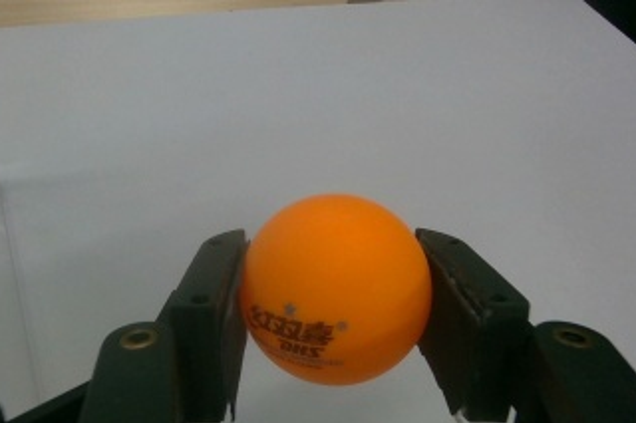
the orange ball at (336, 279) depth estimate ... 2.7 in
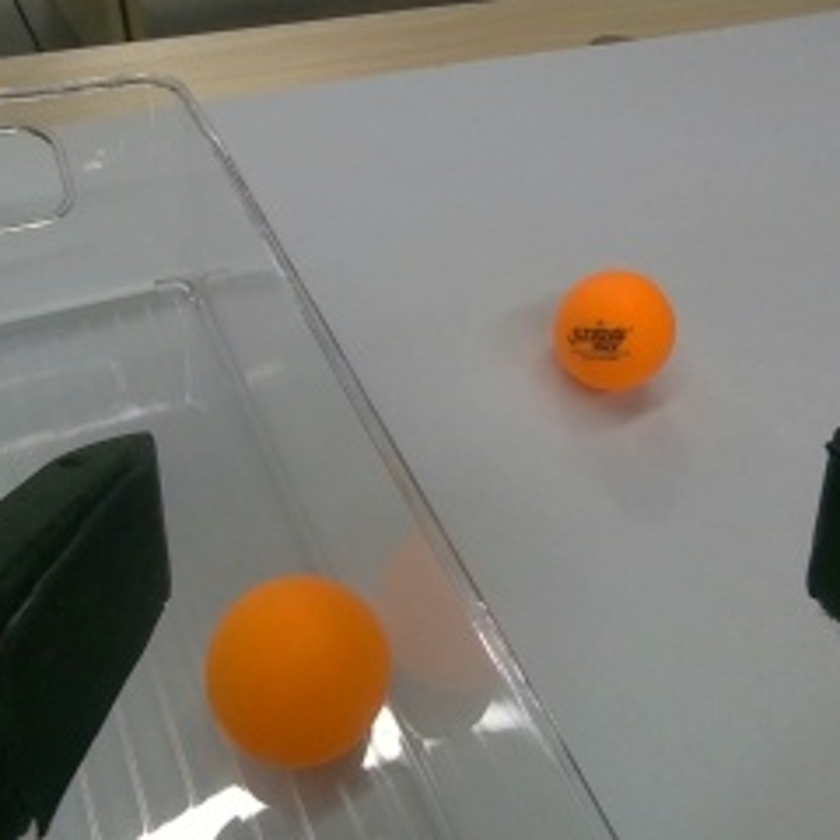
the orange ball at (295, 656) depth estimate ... 6.1 in
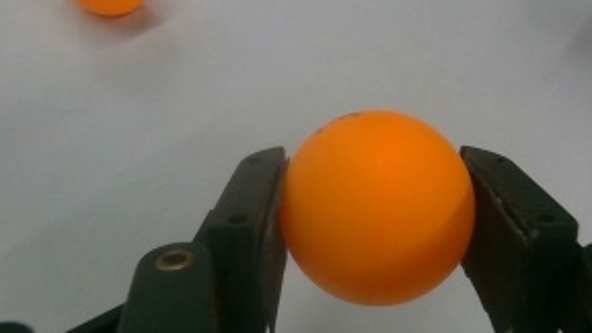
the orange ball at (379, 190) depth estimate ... 2.8 in
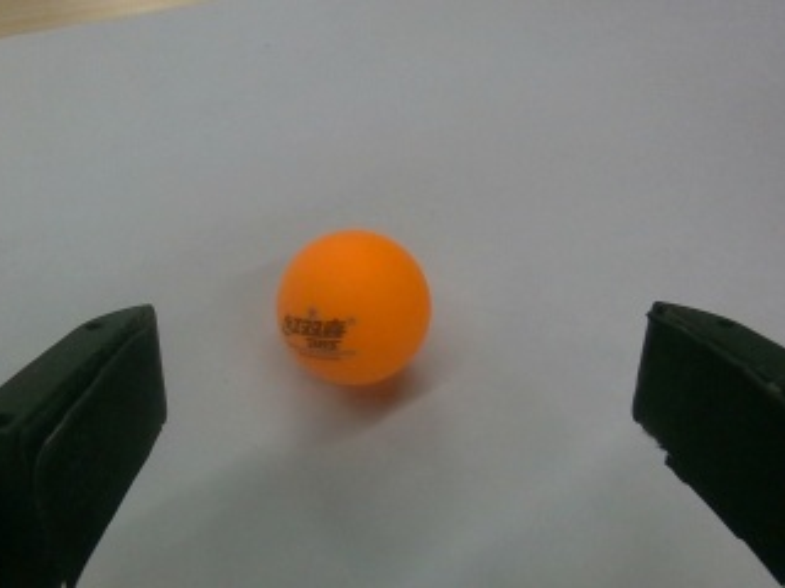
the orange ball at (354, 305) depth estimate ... 4.8 in
